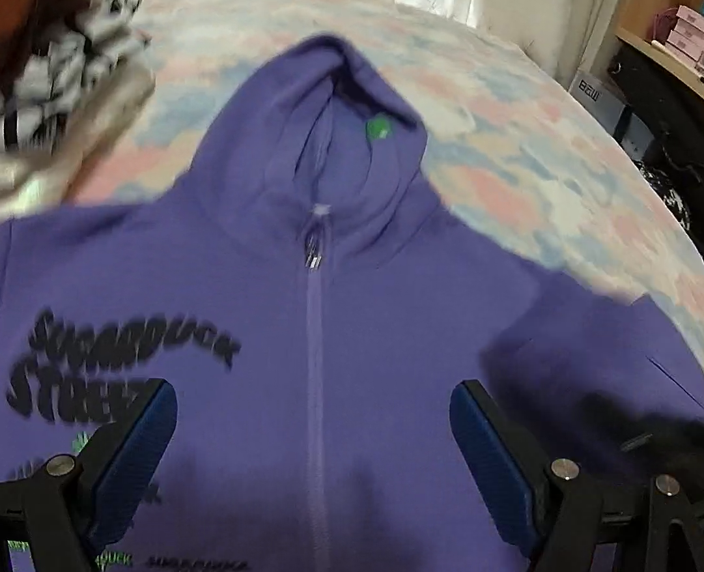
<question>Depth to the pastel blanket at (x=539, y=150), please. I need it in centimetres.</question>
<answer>51.1 centimetres</answer>
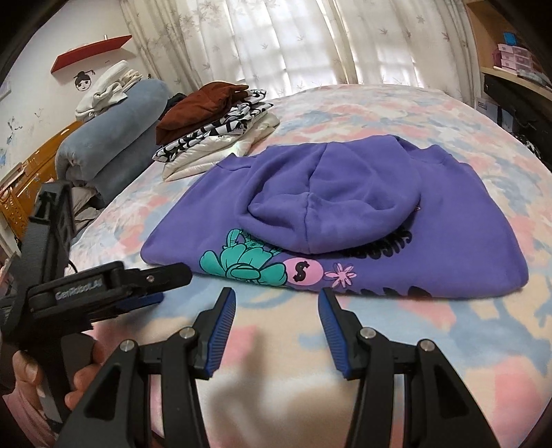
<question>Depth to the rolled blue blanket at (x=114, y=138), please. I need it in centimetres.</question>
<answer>59.4 centimetres</answer>
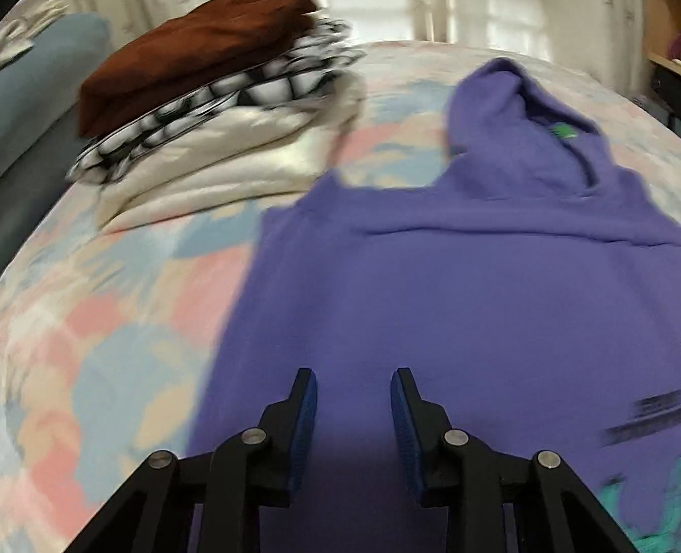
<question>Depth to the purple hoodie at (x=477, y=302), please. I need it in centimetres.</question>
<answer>13.5 centimetres</answer>
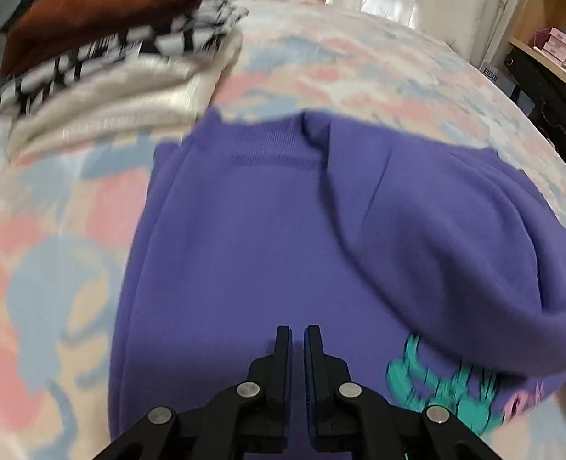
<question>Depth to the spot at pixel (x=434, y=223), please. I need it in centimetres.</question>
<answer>14.6 centimetres</answer>
